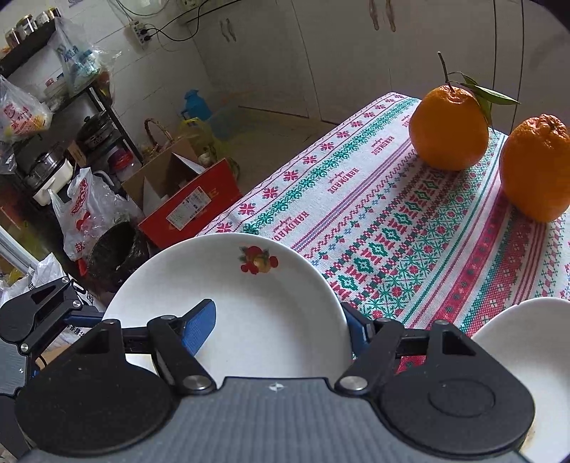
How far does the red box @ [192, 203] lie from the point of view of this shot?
About 71.1 cm

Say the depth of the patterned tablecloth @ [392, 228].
About 19.1 cm

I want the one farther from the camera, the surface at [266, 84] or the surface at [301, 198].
The surface at [266, 84]

